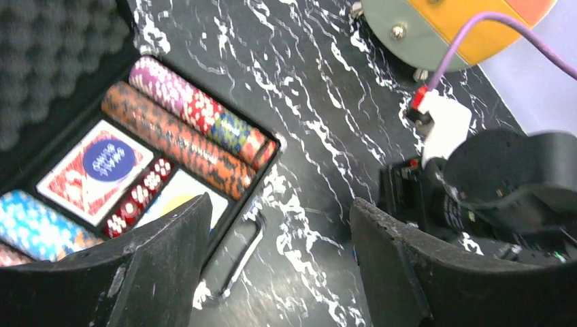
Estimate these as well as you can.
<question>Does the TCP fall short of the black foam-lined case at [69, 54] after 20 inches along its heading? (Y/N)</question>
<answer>N</answer>
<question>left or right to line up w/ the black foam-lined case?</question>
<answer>Left</answer>
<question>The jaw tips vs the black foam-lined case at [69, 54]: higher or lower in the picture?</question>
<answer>Lower</answer>
